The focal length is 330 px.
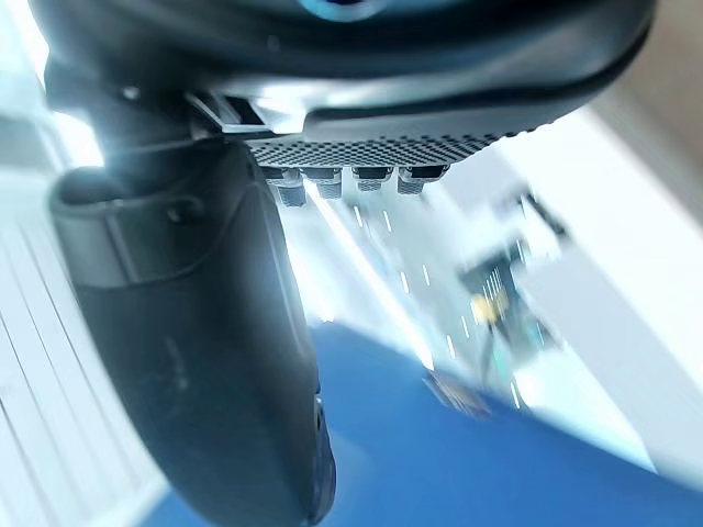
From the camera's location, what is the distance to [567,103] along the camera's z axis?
2.36 inches

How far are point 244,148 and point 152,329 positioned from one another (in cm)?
3.4

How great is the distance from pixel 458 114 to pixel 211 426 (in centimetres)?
7.4

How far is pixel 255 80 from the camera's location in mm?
51

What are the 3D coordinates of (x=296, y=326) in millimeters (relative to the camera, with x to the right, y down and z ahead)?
(-14, 13, 73)

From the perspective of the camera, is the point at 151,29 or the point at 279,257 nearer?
the point at 151,29

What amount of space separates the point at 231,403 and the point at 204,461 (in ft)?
0.054

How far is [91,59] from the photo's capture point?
45mm

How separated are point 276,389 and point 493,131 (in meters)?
0.069

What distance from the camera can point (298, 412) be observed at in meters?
0.074

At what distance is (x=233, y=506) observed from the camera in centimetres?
7.5

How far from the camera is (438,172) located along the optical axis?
0.401 ft

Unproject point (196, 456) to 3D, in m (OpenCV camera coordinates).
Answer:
(-0.032, 0.038, 0.066)

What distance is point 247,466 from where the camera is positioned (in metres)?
0.070

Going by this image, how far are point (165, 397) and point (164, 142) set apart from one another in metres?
0.043

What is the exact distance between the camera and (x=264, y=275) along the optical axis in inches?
2.44

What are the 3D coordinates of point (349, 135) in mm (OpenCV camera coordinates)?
(-2, -27, 68)

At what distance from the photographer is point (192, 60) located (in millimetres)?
47

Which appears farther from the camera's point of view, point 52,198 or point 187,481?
point 187,481
